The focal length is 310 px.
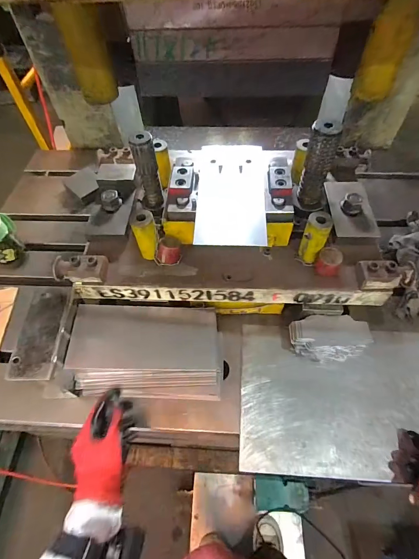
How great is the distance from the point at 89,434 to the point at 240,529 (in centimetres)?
103.4

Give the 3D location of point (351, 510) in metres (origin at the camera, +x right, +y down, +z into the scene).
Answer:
(0.566, 0.915, 1.270)

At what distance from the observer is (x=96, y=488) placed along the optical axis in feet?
1.30

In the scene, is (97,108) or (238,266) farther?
(97,108)

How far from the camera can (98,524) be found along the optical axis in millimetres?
378

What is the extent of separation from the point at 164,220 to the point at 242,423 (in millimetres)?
389

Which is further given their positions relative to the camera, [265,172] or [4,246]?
[4,246]

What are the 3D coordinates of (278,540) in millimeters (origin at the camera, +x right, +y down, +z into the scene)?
(237, 897, 1104)

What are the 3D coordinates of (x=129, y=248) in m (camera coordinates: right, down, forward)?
(-0.153, -0.060, 0.602)

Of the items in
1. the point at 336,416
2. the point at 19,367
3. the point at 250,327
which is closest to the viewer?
the point at 19,367

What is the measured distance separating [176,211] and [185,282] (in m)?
0.13

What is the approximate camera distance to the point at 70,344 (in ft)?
1.83

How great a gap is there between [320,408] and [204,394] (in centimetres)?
21.0

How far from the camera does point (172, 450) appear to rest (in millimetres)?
1216

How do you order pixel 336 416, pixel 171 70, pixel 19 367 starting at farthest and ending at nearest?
pixel 336 416 > pixel 19 367 > pixel 171 70

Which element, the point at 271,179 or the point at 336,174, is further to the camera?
the point at 336,174

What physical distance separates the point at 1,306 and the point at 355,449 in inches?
29.87

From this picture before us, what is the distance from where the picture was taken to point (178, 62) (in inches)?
13.58

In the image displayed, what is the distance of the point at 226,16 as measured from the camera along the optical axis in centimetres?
30.7

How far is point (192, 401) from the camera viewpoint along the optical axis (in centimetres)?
58.1

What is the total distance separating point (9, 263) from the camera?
749 mm

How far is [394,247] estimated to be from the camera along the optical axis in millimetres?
737

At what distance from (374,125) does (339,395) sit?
0.77 m
